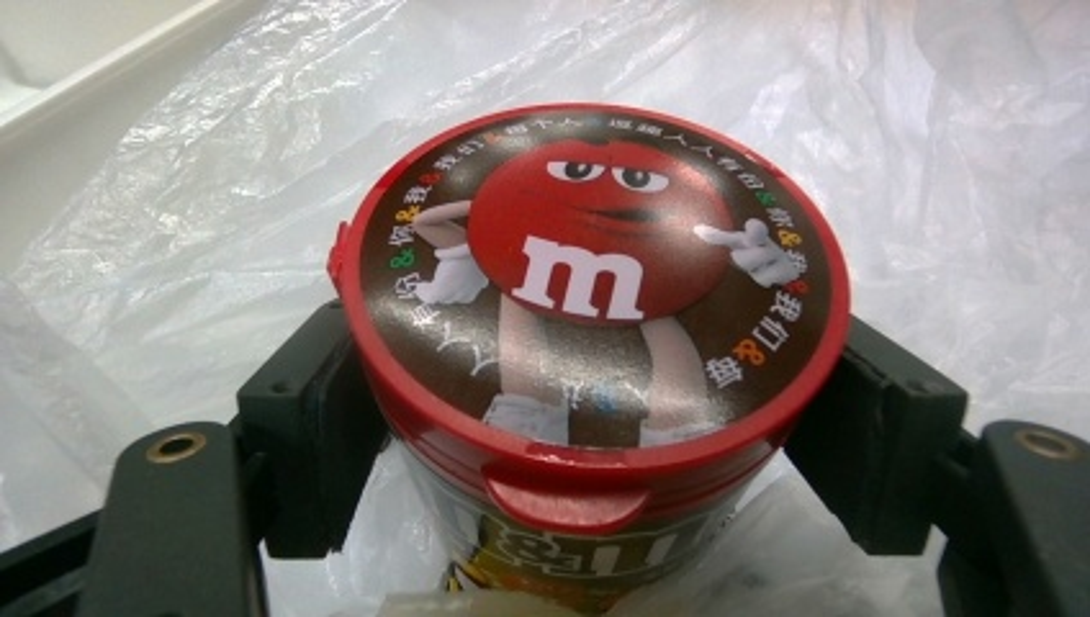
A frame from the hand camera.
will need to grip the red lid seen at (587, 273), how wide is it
6.5 cm
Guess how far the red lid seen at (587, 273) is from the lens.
7.0 cm
